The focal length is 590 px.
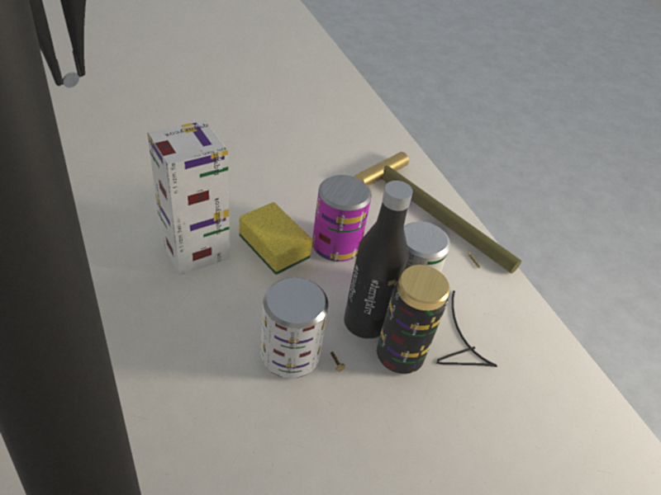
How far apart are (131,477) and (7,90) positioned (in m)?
0.249

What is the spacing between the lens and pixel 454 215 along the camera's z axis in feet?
3.041

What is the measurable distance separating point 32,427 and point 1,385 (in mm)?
29

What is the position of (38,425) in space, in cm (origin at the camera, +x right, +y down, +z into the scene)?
(-14.4, 8.7, 29.0)

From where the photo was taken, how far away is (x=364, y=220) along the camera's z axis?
0.824m

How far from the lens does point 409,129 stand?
7.666ft

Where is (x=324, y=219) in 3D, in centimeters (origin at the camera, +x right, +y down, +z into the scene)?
(-0.9, -3.9, 81.2)

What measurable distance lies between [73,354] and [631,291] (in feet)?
6.196

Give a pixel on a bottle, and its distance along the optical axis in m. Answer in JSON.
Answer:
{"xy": [378, 264], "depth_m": 0.674}

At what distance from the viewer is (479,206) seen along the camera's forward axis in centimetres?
204.7

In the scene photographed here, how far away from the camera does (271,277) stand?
829 millimetres

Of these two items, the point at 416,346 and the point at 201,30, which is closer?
the point at 416,346

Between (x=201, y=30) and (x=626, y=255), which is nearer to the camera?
(x=201, y=30)

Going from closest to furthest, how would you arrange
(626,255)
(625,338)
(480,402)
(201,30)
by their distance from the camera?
(480,402) < (201,30) < (625,338) < (626,255)

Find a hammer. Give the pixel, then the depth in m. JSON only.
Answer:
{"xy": [439, 210], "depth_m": 0.936}

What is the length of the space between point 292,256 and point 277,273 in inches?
1.27

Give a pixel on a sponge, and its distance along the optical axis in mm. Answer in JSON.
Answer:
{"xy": [274, 238], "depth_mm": 829}

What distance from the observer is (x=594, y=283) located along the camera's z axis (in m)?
1.846

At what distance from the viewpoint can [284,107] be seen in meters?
1.134

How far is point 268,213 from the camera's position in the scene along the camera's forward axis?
2.832 feet
